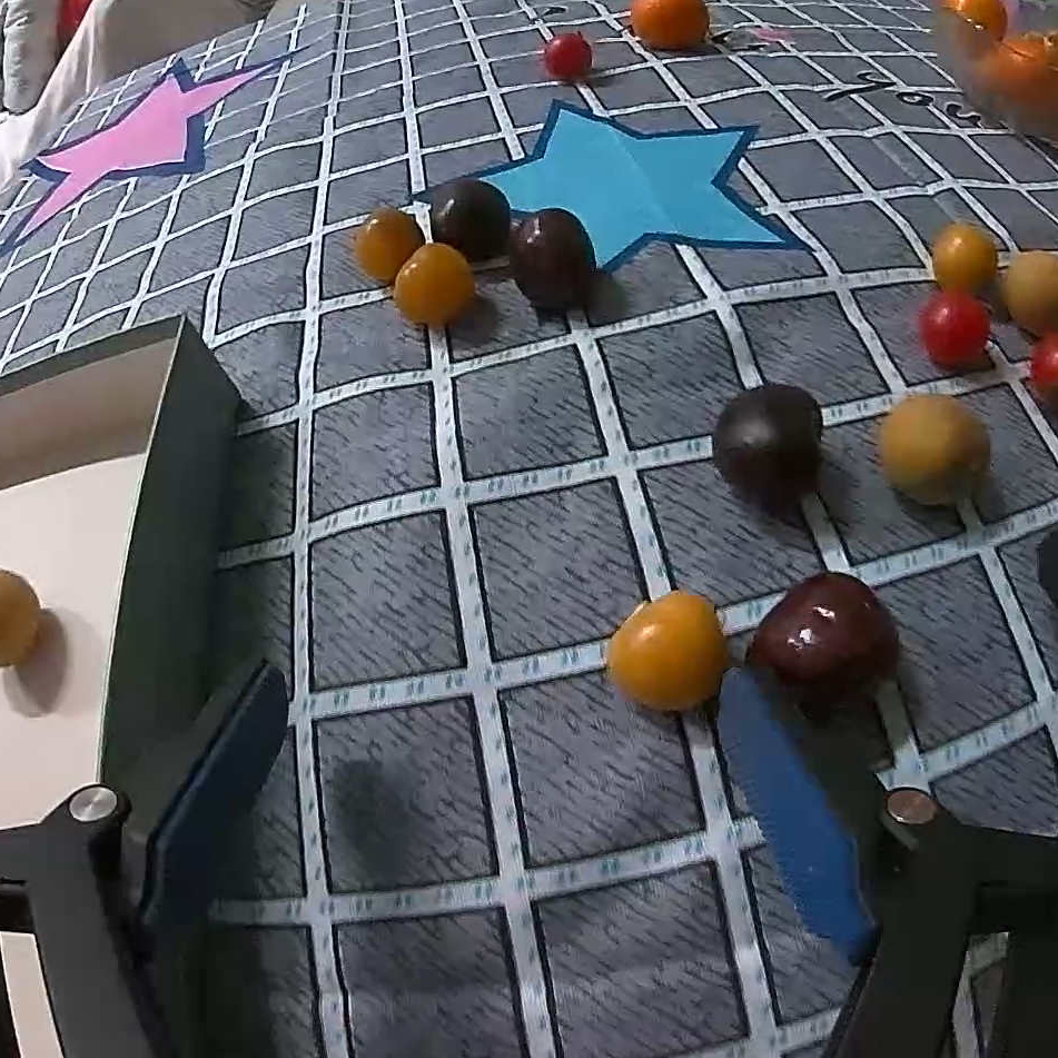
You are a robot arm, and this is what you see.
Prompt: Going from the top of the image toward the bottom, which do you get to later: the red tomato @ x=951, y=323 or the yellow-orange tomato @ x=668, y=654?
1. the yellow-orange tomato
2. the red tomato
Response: 1.

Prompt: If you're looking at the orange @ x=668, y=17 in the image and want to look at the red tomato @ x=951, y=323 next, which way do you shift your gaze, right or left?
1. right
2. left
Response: 1.

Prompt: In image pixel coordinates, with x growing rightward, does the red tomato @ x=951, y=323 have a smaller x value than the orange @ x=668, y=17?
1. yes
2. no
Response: 2.

